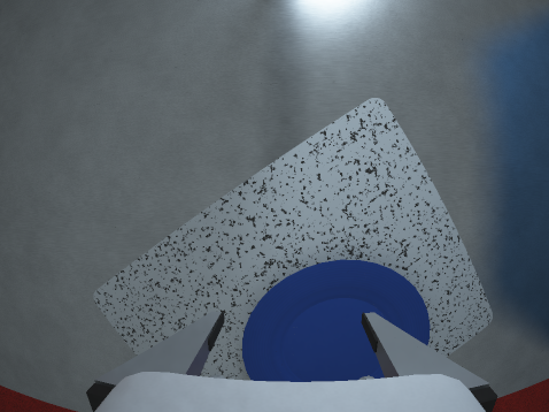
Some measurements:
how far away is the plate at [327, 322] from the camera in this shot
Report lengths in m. It's about 0.394 metres away.
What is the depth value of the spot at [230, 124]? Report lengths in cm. Around 37.0 centimetres.
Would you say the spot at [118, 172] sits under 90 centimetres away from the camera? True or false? true
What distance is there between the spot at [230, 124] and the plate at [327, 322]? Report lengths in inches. That's roughly 10.9 inches.
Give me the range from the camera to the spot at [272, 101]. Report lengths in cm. About 36.5 centimetres.
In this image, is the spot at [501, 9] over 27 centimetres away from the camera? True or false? true
